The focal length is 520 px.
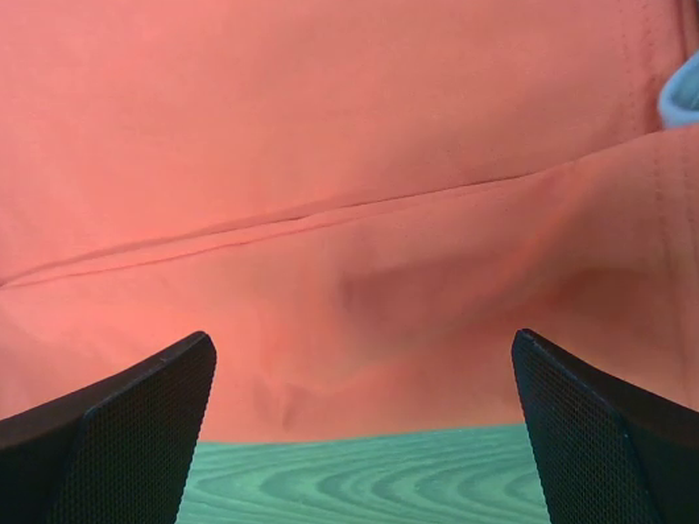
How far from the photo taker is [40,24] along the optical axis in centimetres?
24.3

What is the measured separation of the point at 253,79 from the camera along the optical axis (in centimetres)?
20.1

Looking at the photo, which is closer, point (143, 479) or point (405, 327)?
point (143, 479)

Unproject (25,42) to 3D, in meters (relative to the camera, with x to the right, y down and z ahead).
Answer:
(-0.150, -0.102, 0.250)

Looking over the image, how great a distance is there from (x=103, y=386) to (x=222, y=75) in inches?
5.52

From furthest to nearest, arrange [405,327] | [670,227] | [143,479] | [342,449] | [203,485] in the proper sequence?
1. [203,485]
2. [342,449]
3. [405,327]
4. [670,227]
5. [143,479]

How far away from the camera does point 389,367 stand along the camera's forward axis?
208 millimetres

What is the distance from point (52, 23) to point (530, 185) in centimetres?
22.1

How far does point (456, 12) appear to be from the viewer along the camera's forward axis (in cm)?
16.2

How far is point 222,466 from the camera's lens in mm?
270

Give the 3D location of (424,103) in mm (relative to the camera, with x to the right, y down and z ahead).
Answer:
(25, -53, 174)

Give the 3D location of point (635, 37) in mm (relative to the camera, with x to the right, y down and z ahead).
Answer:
(81, -64, 142)

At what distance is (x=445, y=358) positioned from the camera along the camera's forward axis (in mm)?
196

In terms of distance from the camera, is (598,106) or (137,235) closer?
(598,106)

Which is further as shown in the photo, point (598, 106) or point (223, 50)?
point (223, 50)

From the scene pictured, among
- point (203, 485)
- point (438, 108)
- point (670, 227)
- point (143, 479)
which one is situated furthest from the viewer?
point (203, 485)

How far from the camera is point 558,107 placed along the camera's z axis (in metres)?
0.156

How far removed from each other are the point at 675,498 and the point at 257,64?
0.616ft

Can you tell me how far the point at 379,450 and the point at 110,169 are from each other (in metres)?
0.178

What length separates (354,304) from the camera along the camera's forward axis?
0.208 meters

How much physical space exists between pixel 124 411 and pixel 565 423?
0.088 metres

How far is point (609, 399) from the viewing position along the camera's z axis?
0.089 meters

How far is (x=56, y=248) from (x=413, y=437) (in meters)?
0.209
